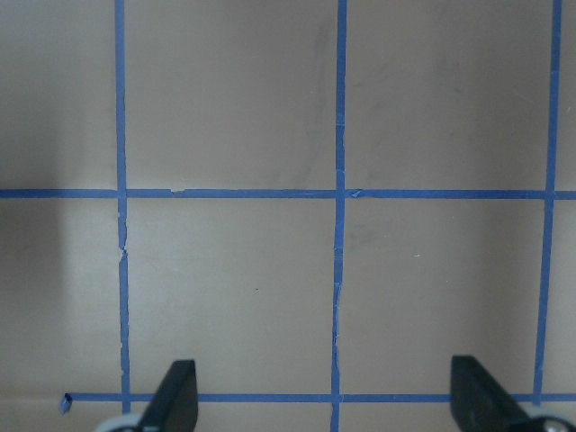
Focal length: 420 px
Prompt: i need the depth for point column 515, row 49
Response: approx. 453 millimeters

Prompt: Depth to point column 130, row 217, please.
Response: approx. 466 millimeters

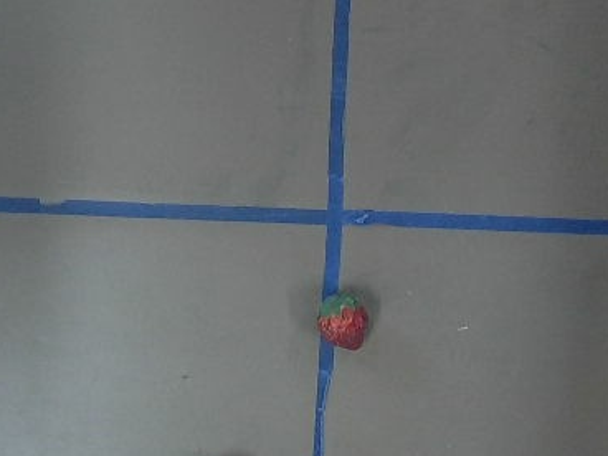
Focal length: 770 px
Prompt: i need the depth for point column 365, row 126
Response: approx. 497 millimeters

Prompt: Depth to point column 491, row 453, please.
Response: approx. 504 millimeters

